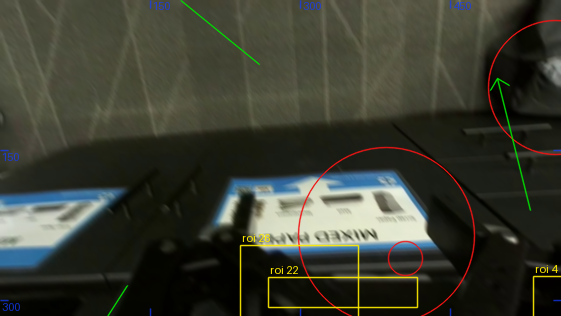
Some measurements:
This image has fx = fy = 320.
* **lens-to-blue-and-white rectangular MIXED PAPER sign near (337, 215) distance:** 43.1 cm
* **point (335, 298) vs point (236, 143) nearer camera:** point (335, 298)
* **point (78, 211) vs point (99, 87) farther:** point (99, 87)
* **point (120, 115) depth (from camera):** 101.2 cm
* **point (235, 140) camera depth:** 85.4 cm
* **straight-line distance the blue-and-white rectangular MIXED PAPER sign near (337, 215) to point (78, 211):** 40.0 cm
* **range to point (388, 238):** 37.3 cm
